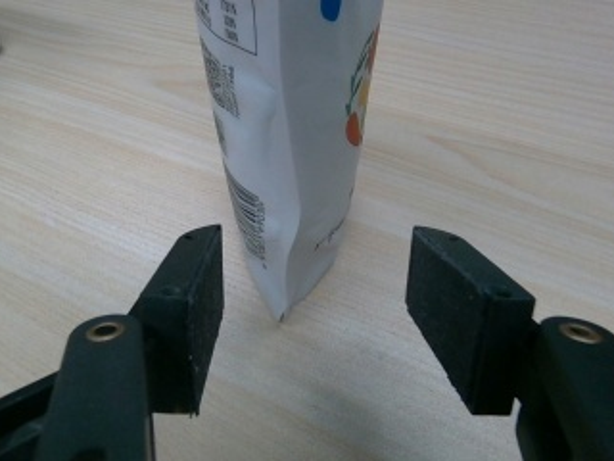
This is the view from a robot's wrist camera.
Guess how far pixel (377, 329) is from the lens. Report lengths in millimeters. Pixel (377, 329) sits 147 mm from the camera.
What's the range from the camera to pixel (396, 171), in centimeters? Pixel (396, 171) lies at roughly 19.6 cm from the camera.
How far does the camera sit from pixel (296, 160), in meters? Looking through the camera, pixel (296, 160) is about 0.105 m away.
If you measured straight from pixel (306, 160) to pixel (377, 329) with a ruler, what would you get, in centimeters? As the crow flies, pixel (306, 160) to pixel (377, 329) is 7.0 cm.
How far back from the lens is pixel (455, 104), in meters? Pixel (455, 104) lies at roughly 0.232 m from the camera.
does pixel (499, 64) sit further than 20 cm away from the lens yes
